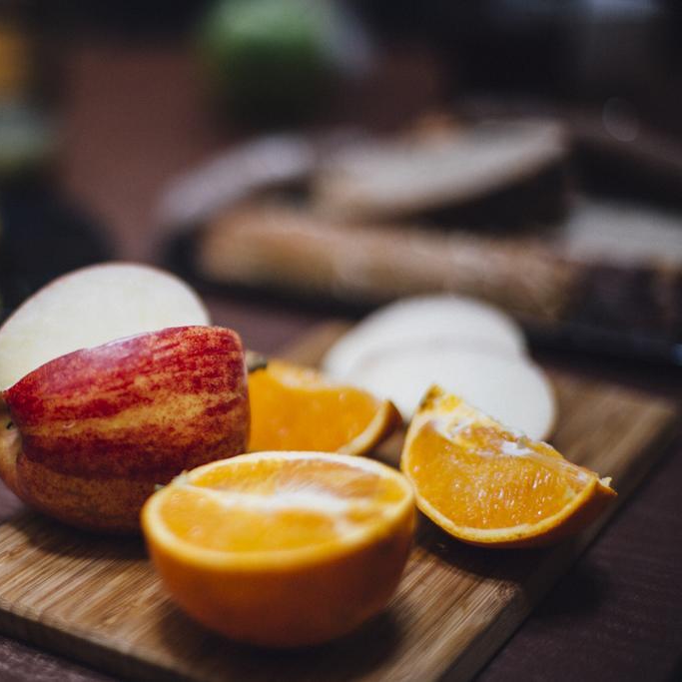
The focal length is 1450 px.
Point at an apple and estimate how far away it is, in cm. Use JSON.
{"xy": [111, 393], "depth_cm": 39.1}
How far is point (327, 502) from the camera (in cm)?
36.0
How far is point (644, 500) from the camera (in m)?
0.460
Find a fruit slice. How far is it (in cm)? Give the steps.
Position in the image: (282, 544)
Edges: (151, 550), (410, 536)
Size in the image = √((410 - 151)² + (550 - 536)²) = 259 px
True size ≈ 6.4 cm
Distance = focal length · true size / size in the image = 1450 · 6.4 / 259 = 35.8 cm
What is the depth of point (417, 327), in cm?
54.5
